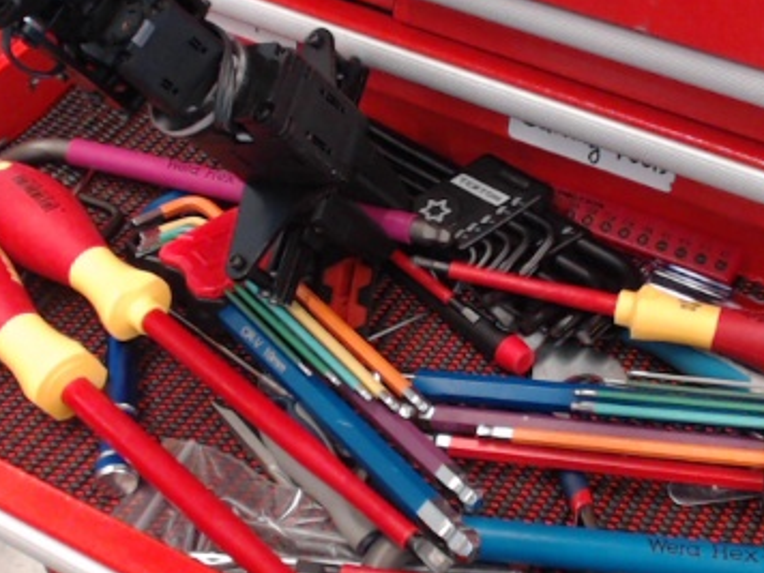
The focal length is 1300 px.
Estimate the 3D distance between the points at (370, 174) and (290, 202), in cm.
3.2
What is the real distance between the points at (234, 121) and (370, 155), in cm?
4.4
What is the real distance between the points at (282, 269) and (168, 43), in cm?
8.5
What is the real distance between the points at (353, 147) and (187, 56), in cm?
5.8
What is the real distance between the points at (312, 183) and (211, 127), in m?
0.036
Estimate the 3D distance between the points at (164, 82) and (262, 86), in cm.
3.4
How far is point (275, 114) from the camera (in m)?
0.406
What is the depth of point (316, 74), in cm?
40.9
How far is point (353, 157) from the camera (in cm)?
41.5
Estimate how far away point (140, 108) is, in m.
0.395
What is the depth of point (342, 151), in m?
0.411
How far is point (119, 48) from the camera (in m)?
0.404
